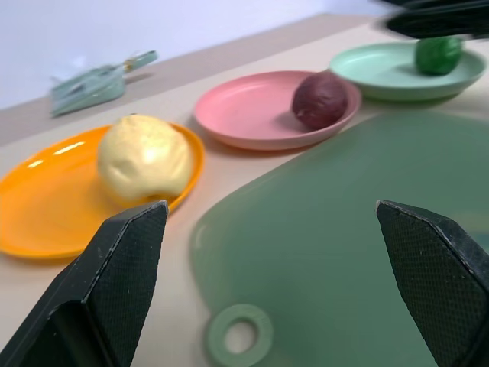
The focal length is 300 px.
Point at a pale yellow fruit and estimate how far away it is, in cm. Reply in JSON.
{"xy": [145, 160], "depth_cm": 22.5}
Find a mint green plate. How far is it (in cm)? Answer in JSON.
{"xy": [380, 68], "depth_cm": 45.0}
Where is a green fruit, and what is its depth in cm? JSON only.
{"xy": [438, 55], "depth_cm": 38.6}
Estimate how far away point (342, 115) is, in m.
0.325
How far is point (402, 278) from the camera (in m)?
0.086
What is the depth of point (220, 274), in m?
0.199
